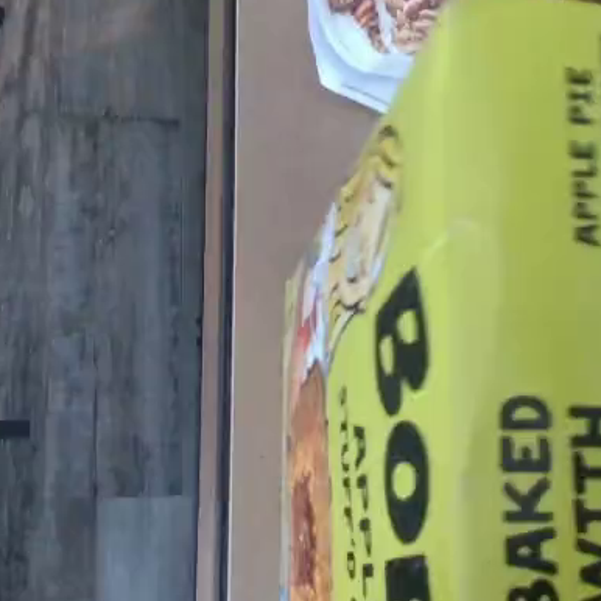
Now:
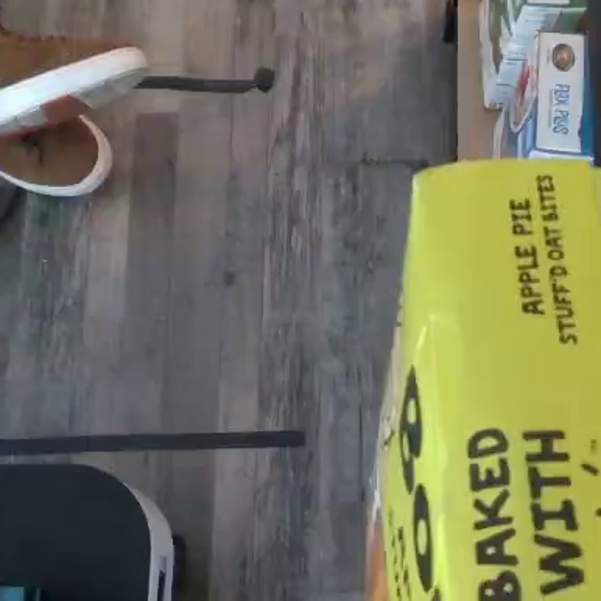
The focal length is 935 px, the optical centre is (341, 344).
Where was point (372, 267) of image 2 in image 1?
[114, 235]
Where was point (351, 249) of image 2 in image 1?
[89, 215]
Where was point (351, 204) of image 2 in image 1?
[90, 164]
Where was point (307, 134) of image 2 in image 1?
[41, 82]
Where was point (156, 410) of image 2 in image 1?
out of view
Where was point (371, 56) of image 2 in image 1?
out of view
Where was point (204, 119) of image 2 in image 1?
out of view
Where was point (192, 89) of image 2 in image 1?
out of view
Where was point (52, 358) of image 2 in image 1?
out of view
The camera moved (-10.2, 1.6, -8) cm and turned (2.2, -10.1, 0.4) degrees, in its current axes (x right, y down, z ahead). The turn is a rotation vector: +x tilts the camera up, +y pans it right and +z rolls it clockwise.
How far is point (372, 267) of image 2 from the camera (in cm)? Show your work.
In image 1: (114, 235)
Lens distortion: small
With the camera's turn undone = (114, 235) rotated by (-2.2, 10.1, -0.4) degrees = (283, 275)
Disparity in x = 283 - 372 = -89 px
Pixels from centre = 283 - 341 = -58 px
Depth = (focal length * move right - pixels from centre * move ahead) / disparity = (935 * (-10.2) - (-58) * (-8)) / (-89) = (-9537 - 464) / (-89) = -10001 / (-89) = 112.4 cm
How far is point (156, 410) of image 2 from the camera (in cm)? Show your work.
In image 1: out of view, so can't triangulate
Depth ≈ 108.2 cm
